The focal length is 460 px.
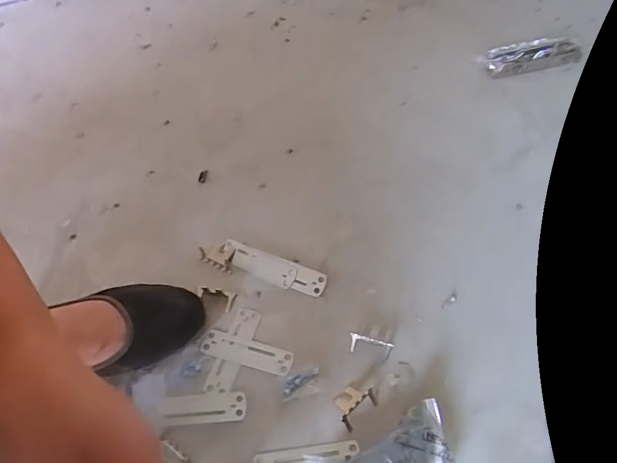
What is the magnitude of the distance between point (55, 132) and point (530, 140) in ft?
2.259

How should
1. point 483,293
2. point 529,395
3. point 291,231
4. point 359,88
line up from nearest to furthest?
1. point 529,395
2. point 483,293
3. point 291,231
4. point 359,88

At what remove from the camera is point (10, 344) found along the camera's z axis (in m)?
0.204

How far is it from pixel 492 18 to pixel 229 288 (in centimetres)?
71.0

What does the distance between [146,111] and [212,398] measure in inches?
17.73

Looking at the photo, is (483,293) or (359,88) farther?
(359,88)

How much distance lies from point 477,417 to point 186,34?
2.495ft

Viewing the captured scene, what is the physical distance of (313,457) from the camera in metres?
0.413

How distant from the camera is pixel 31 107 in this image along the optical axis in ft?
2.319

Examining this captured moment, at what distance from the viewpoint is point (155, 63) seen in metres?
0.785

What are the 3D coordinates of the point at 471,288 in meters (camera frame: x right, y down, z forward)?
(0.181, 0.063, 0.516)

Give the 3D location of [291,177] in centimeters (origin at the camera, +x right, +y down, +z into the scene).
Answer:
(-2.2, -7.2, 61.7)

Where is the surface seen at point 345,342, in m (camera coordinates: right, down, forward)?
(0.038, 0.114, 0.478)

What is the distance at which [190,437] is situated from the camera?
0.422 m

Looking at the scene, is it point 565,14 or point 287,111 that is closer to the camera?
point 287,111

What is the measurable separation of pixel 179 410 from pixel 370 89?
1.815 feet

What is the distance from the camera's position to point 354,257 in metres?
0.539

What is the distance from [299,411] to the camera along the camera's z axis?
43.7cm

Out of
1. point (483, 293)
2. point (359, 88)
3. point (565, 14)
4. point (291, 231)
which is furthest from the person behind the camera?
point (565, 14)

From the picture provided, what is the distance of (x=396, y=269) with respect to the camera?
1.739 ft

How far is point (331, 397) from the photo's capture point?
1.460ft

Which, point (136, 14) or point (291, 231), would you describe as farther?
point (136, 14)

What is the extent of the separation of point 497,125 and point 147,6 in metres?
0.684
